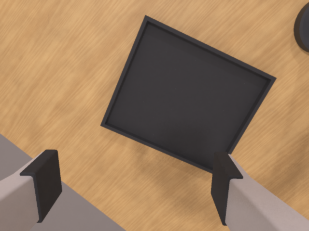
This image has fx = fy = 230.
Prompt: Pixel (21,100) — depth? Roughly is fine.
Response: approx. 431 mm

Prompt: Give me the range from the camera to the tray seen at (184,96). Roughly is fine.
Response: approx. 416 mm

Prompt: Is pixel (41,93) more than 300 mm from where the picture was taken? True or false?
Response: true

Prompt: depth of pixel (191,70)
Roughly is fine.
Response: approx. 404 mm

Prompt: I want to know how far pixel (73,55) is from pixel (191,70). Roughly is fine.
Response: approx. 207 mm

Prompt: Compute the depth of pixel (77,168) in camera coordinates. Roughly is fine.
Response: approx. 466 mm

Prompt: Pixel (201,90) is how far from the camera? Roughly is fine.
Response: approx. 412 mm

